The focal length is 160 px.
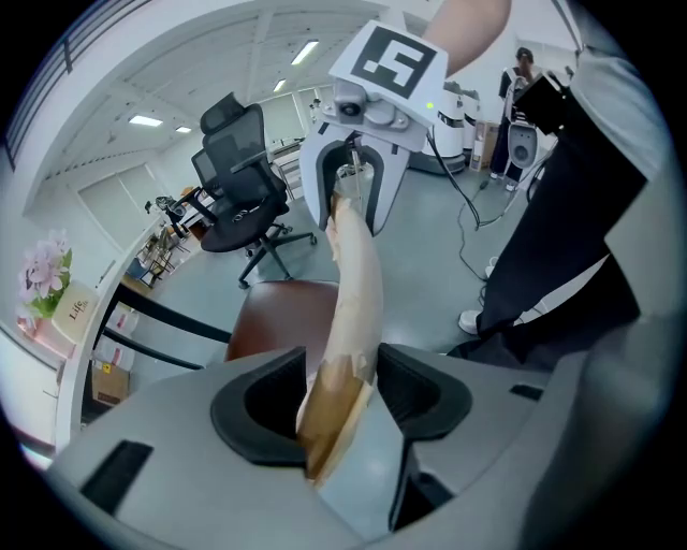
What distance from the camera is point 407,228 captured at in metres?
1.14

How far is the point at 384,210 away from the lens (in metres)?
0.15

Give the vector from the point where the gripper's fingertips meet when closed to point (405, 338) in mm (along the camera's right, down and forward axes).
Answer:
(301, 277, 598)

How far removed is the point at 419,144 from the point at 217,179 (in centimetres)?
178.3

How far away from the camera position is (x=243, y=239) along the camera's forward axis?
738mm

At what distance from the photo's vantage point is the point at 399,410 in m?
0.07

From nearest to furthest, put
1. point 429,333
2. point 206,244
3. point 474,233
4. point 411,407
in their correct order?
point 411,407 < point 429,333 < point 206,244 < point 474,233

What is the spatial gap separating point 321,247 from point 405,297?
0.69 m

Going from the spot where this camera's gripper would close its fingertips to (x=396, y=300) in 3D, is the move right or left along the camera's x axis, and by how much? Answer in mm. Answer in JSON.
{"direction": "right", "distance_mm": 294}

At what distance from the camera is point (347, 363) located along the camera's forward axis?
0.257ft

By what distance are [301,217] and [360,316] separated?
1594mm

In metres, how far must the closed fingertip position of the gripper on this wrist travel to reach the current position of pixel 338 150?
0.19

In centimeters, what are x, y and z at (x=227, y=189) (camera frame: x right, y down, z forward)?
(-80.5, -57.1, 94.0)

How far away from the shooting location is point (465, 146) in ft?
4.92

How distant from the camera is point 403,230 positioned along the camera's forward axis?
1.14 meters

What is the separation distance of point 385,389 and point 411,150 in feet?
0.65

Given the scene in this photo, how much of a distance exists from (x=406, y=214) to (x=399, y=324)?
91.7 cm

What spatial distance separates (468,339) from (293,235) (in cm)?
127.2

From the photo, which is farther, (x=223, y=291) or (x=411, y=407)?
(x=223, y=291)

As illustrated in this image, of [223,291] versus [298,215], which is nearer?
[223,291]

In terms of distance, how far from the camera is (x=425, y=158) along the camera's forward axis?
5.046ft

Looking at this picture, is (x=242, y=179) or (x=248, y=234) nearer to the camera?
(x=248, y=234)

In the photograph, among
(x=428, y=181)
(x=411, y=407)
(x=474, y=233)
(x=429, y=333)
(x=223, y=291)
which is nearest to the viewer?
(x=411, y=407)

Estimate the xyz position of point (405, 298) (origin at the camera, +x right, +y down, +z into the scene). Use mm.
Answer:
(349, 152, 830)

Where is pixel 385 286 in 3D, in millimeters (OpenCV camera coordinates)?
(259, 94, 901)

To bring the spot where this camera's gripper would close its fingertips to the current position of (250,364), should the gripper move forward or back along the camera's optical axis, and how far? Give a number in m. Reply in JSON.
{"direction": "back", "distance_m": 0.050}

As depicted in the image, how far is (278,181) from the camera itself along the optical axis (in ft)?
2.93
